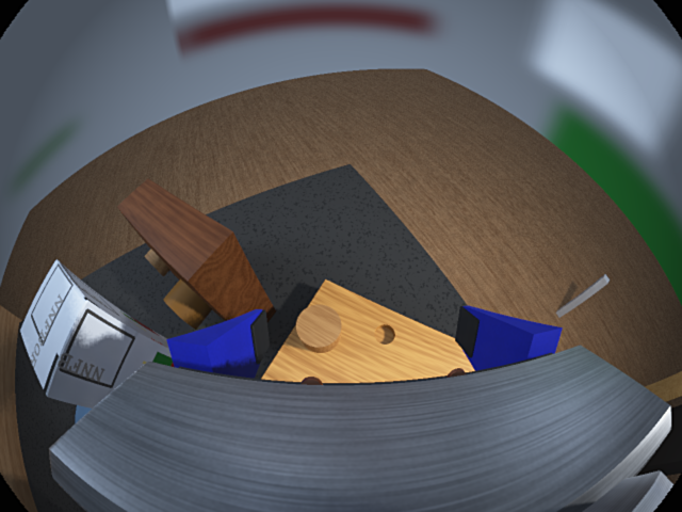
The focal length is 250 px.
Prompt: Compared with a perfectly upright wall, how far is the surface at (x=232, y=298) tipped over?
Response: 0 deg.

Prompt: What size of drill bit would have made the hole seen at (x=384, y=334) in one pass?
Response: 2 cm.

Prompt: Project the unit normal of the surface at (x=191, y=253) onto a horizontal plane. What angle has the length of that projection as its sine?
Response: 0 deg.

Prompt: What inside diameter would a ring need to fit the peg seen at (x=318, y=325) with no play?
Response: 4 cm.

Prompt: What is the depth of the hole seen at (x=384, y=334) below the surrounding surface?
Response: 1 cm.

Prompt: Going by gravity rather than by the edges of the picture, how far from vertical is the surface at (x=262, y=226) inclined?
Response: 90 deg.

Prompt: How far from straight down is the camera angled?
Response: 34 deg.

